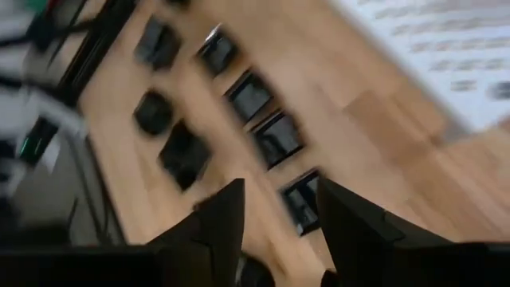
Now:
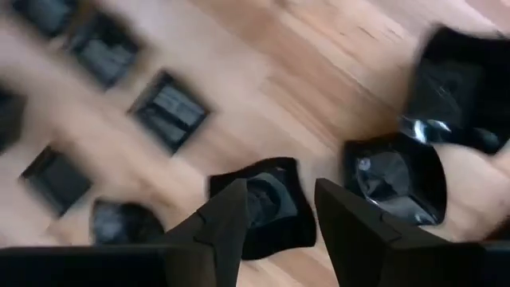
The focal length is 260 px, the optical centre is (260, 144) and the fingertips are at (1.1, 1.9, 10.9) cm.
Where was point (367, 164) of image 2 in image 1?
out of view
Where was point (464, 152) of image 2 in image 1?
out of view
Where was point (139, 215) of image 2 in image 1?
[263, 274]
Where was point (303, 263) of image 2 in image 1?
out of view
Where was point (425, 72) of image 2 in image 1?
out of view
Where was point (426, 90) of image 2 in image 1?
out of view
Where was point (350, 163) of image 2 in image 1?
out of view
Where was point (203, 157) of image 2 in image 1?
[326, 249]
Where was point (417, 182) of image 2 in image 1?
out of view
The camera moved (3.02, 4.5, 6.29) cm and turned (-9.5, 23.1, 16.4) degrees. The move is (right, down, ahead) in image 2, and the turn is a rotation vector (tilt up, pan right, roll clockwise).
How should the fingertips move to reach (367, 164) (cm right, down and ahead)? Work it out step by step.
Match in image 1: out of view, so can't triangulate
Depth by eye: about 21.7 cm
Right of the camera = (x - centre x) * depth / focal length = (367 - 260) * 21.7 / 260 = 8.9 cm
Down from the camera = (y - centre y) * depth / focal length = (164 - 144) * 21.7 / 260 = 1.7 cm
Offset = (right, down, depth) - fingertips = (8.9, 1.7, 21.7) - (1.1, 1.9, 10.9) = (7.8, -0.2, 10.8) cm
Between the fingers? no
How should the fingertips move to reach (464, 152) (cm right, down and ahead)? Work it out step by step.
Match in image 1: out of view, so can't triangulate
Depth by eye: about 22.8 cm
Right of the camera: about 18.1 cm
Down from the camera: about 0.7 cm
Offset = (right, down, depth) - fingertips = (18.1, 0.7, 22.8) - (1.1, 1.9, 10.9) = (17.0, -1.2, 11.9) cm
Between the fingers? no
